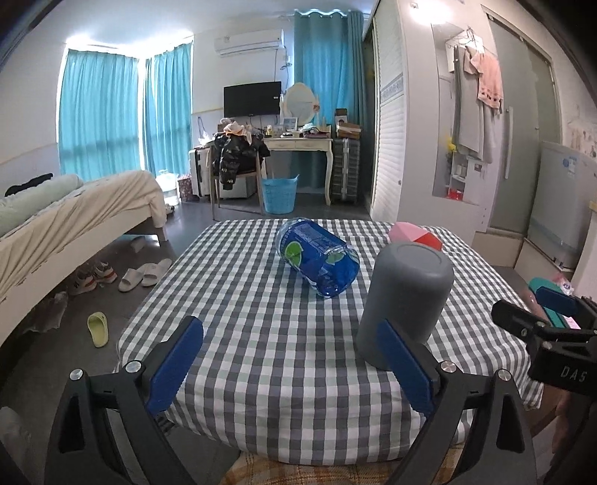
What are the camera-frame x, y, z coordinates of the grey cup, in m? The axes are x right, y up, z forward.
(0.080, -0.030, 0.145)

Could you estimate the x, y, z coordinates of the blue-labelled plastic bottle relative to the camera? I'd like them in m, and the axes are x right, y up, z forward.
(0.030, -0.002, 0.252)

